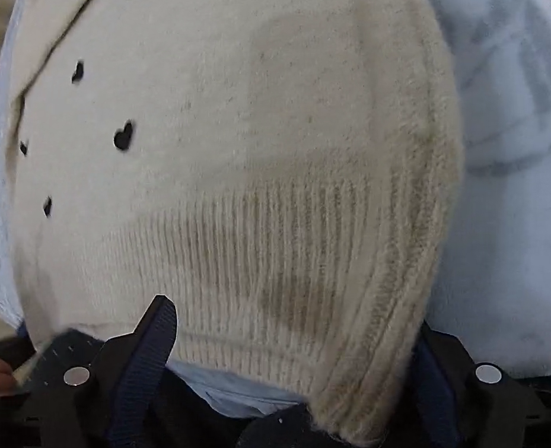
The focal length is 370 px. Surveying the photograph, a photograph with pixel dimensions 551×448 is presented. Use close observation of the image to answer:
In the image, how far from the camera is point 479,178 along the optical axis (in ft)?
0.320

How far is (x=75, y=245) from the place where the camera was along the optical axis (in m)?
0.245

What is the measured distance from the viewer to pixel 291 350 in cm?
12.8

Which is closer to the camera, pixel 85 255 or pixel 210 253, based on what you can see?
pixel 210 253

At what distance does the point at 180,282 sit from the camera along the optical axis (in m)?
0.165

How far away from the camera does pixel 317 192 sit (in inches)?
4.64

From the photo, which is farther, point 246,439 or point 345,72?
point 246,439

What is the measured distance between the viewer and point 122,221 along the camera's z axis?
0.646 ft

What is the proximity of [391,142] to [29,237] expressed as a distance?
0.375 metres

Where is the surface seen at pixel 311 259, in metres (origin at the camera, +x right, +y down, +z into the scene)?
(0.012, 0.012, 0.120)

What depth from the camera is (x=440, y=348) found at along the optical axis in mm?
85

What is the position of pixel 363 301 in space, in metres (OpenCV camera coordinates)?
(0.024, 0.022, 0.099)

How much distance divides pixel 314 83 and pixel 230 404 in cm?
14.9

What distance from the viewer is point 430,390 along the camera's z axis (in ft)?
0.267

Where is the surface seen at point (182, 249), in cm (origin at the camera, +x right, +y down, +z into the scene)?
(-4.2, 1.2, 16.2)

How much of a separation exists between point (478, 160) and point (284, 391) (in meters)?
0.115

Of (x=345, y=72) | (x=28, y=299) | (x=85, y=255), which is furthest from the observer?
(x=28, y=299)

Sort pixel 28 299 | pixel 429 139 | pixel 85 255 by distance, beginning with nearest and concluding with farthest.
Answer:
pixel 429 139 → pixel 85 255 → pixel 28 299

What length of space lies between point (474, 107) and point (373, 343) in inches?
3.04

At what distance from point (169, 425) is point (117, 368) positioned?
5.95 inches

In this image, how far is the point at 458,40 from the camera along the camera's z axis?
3.88 inches

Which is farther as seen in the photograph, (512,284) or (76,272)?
(76,272)
